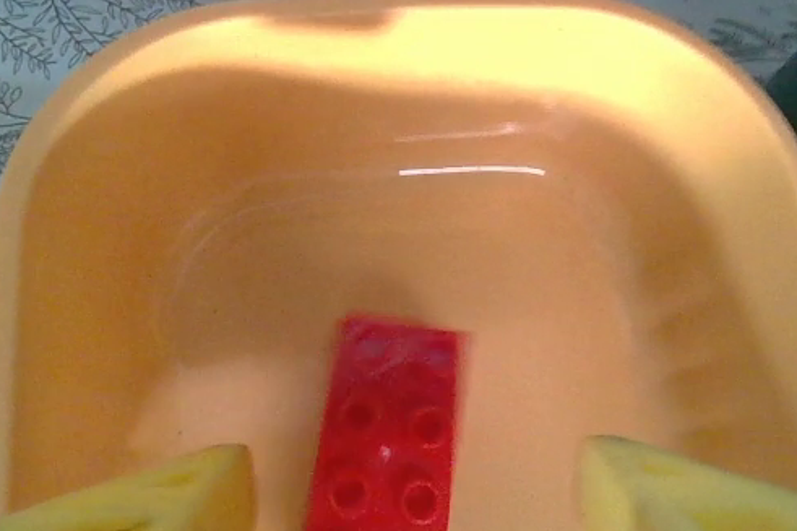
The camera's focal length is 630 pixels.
the flat red lego located at (382, 465) forward separation from the jaw tips along the gripper's pointing direction: 4.2 cm
the orange container located at (562, 257) left-right relation to gripper: right
end effector lateral offset to the flat red lego located at (382, 465): 0.7 cm to the left
jaw tips to the orange container located at (562, 257) forward along the approach axis: 9.7 cm
